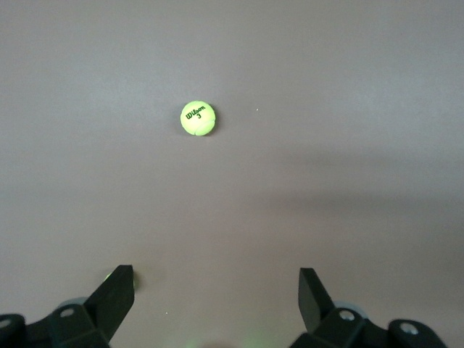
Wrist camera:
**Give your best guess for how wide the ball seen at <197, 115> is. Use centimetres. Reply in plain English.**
Best guess: 6.7 cm.

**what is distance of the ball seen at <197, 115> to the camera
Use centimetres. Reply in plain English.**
Approximately 54.1 cm.

